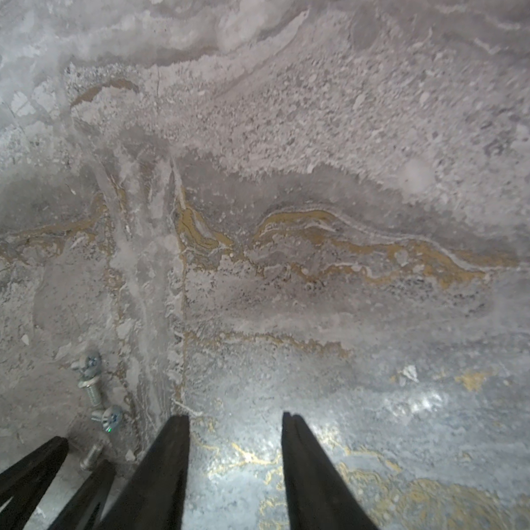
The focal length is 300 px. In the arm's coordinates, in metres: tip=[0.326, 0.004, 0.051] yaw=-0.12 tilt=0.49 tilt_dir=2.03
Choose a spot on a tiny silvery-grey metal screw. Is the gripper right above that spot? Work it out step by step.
Tiny silvery-grey metal screw: at (88, 462)
Going straight down, the gripper lands at: (266, 374)
Gap right in the picture ≈ -0.100 m
Gap up in the picture ≈ -0.060 m
Picture right, in the arm's axes = (cos(yaw), sin(yaw)) = (cos(-0.12), sin(-0.12)) = (0.993, -0.120)
Picture up, in the arm's axes = (-sin(yaw), cos(yaw)) = (0.120, 0.993)
Move = gap right · picture right + gap up · picture up = -0.100 · (0.993, -0.120) + (-0.060) · (0.120, 0.993) = (-0.106, -0.048) m
New position = tip + move = (0.326, 0.004) + (-0.106, -0.048) = (0.220, -0.044) m
Distance to move = √((-0.106)² + (-0.048)²) = 0.116 m
Lined up (within 0.02 m)? 0.116 ≥ 0.02, so no
